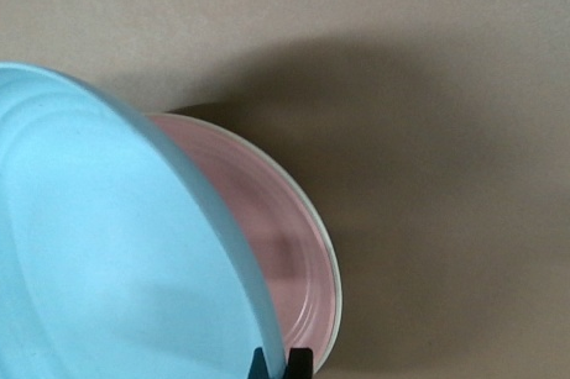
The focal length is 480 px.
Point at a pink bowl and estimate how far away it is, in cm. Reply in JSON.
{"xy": [281, 225], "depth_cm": 25.9}
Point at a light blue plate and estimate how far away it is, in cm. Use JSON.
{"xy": [103, 294], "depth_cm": 20.7}
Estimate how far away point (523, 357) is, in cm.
27.1
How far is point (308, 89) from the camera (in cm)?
25.2
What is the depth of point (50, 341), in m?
0.23
